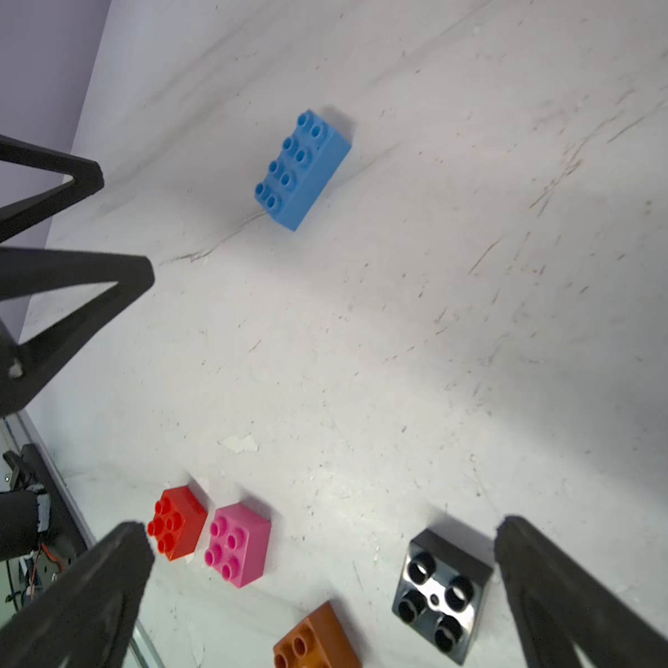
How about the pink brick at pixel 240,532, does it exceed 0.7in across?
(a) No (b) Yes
b
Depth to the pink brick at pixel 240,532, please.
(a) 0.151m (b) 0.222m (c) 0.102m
b
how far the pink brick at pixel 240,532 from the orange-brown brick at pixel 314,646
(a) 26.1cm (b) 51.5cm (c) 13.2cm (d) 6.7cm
d
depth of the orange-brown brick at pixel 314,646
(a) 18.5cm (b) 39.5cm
a
